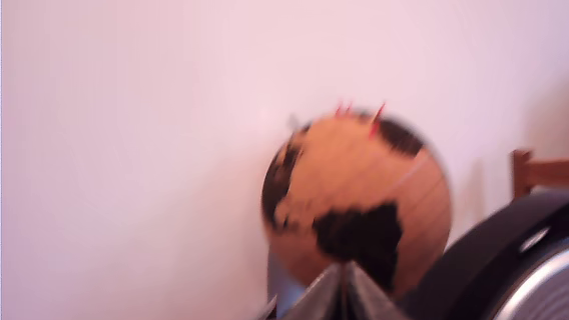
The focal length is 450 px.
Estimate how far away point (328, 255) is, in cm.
48.6
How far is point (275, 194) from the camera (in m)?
0.522
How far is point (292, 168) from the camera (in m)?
0.516
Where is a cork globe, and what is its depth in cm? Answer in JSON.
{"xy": [355, 188], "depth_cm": 48.3}
